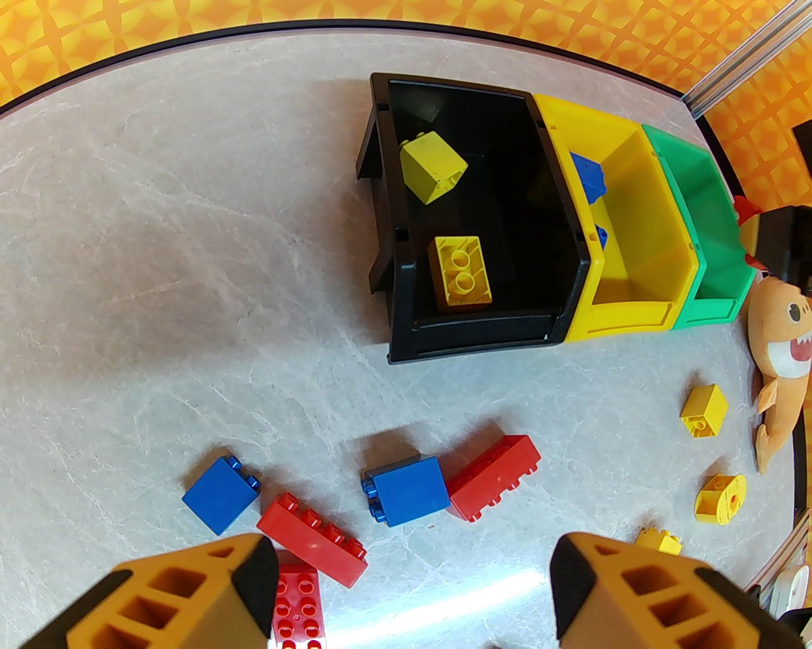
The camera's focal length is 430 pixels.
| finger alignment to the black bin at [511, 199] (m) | 0.096 right; 0.040 up |
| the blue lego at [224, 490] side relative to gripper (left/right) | left |
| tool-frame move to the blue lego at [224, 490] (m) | 0.094 left; 0.093 down; 0.099 forward |
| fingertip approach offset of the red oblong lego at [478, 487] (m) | 0.110 |
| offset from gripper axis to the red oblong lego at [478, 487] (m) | 0.053 right; 0.103 down |
